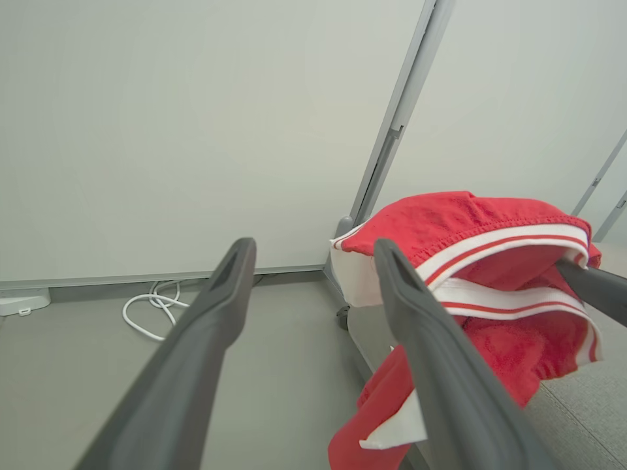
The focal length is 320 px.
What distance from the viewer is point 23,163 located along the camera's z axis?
513 millimetres

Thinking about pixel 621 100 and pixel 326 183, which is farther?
pixel 621 100

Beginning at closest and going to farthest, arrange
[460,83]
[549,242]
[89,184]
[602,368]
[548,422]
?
1. [549,242]
2. [548,422]
3. [602,368]
4. [89,184]
5. [460,83]

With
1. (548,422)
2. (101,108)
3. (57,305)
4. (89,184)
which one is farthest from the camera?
(57,305)

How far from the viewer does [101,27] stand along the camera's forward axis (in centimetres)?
45.7

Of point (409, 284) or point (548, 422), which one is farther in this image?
point (548, 422)

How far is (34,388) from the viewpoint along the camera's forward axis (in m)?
0.53

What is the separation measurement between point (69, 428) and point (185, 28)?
654 millimetres

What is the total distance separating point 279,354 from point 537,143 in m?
0.99

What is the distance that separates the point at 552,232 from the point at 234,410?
1.938 ft

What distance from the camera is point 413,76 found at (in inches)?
27.42

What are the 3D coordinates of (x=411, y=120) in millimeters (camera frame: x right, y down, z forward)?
(237, -278, 754)

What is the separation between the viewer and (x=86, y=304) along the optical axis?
70.0cm

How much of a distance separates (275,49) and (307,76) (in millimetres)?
78

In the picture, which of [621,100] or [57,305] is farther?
[621,100]

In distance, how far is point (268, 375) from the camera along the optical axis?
66.4 centimetres

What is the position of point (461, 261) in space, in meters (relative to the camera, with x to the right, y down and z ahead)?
(0.083, 0.015, 0.176)

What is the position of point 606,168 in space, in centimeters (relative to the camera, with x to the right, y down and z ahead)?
(117.9, -26.6, 119.6)

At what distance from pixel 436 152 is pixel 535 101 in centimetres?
34.5

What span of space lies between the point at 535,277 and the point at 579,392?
256 mm

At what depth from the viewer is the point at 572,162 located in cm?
109.2

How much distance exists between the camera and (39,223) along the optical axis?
1.880ft

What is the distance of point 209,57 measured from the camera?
0.53 metres
